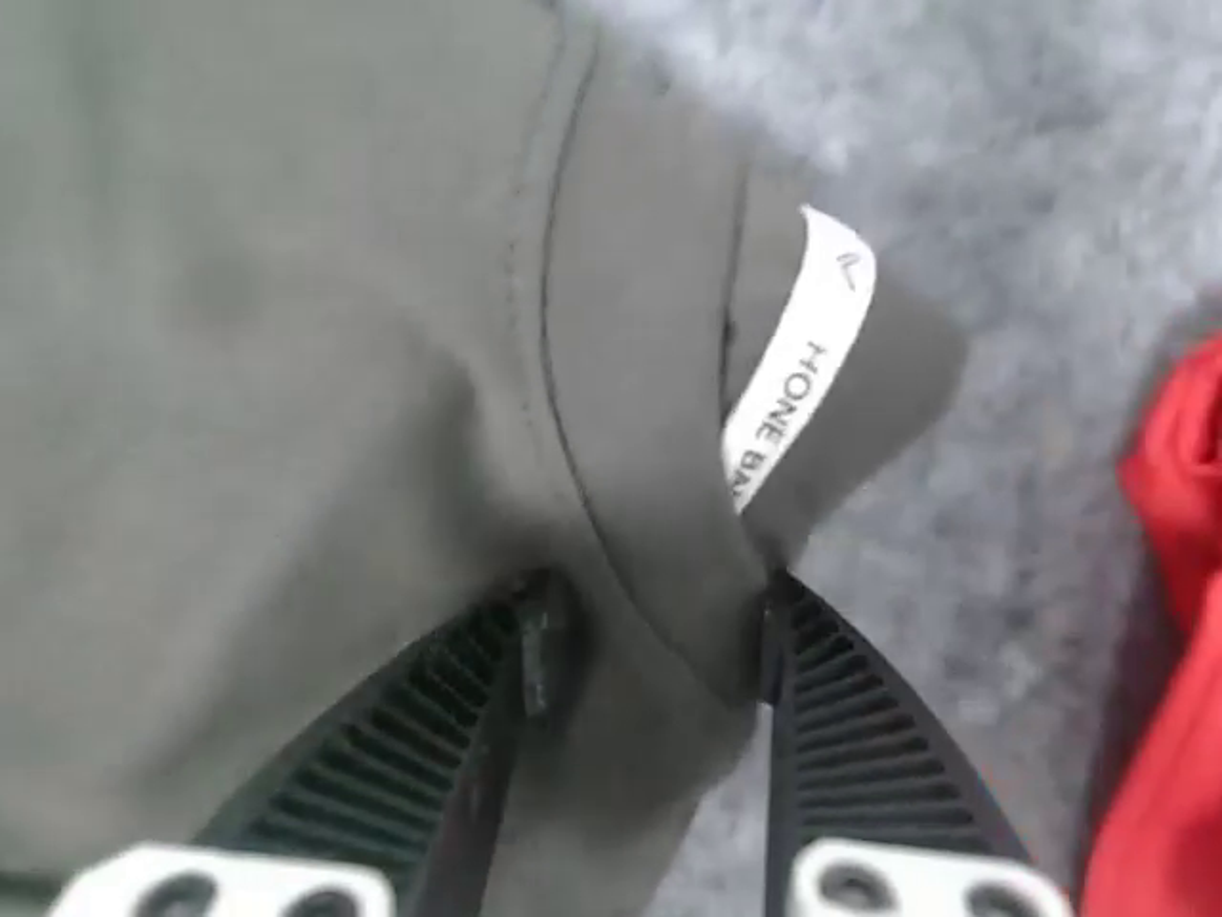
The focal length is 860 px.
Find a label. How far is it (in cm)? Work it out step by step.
Position in the image: (793, 365)
Edges: (749, 502), (846, 227)
Span in pixels = √((846 − 749)² + (502 − 227)²) = 292 px
Real span ≈ 4.1 cm
Depth = focal length × real span / span in pixels = 860 × 4.1 / 292 = 12.1 cm
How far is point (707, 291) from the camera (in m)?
0.118
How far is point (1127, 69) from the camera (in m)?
0.123
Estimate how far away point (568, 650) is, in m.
0.123
